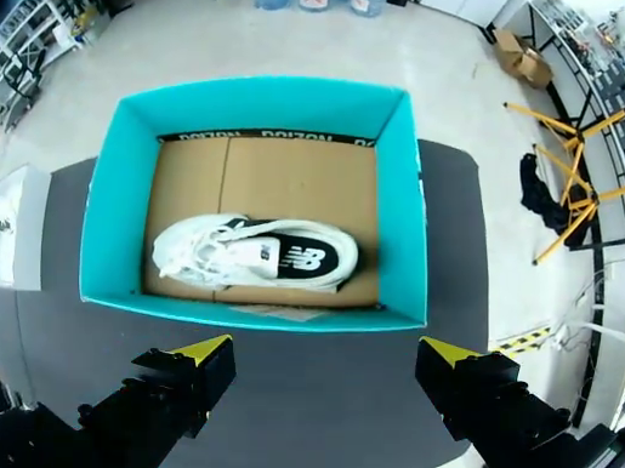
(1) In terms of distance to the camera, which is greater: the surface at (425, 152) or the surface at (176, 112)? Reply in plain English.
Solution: The surface at (425, 152) is deeper.
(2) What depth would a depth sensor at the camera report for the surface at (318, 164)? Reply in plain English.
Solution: 0.409 m.
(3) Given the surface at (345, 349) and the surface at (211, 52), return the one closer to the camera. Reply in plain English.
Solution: The surface at (345, 349) sits closer.
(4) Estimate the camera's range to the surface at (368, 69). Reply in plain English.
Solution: Around 1.377 m.
